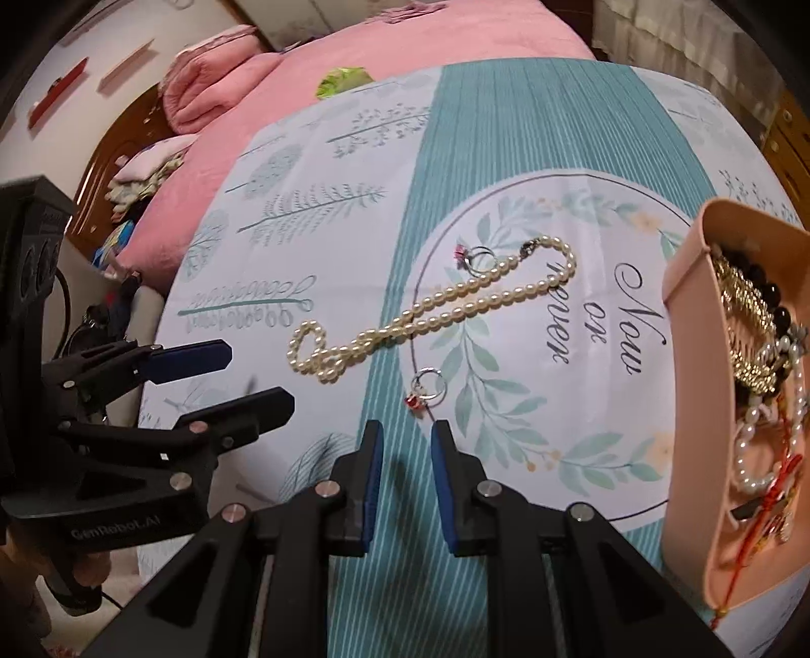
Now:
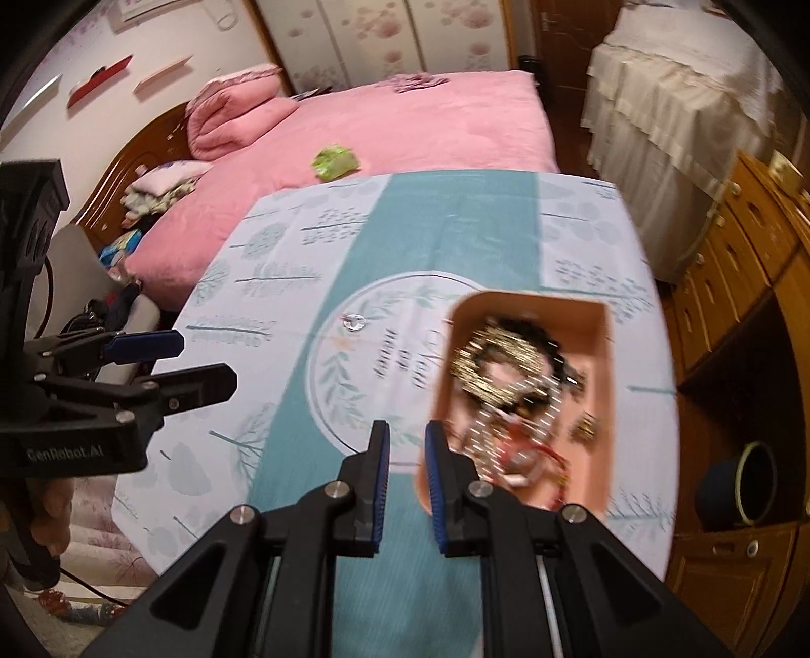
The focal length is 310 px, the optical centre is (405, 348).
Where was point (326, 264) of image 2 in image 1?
[385, 174]
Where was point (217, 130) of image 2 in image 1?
[197, 100]
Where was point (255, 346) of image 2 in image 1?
[285, 326]
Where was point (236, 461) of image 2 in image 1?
hidden
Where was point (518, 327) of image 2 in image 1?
[737, 263]
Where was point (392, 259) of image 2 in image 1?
[503, 153]
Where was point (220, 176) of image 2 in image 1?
[209, 140]
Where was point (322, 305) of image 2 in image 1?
[400, 235]
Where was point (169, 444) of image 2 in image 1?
hidden
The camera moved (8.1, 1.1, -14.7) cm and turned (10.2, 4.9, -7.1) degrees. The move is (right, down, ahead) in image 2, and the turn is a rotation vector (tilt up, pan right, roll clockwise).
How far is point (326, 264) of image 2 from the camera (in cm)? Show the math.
Same point in image 1: (385, 174)
Lens distortion: too large to triangulate
Depth ≈ 37.3 cm
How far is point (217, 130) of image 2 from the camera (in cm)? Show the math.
Same point in image 1: (197, 100)
Lens distortion: too large to triangulate
Depth ≈ 126.1 cm
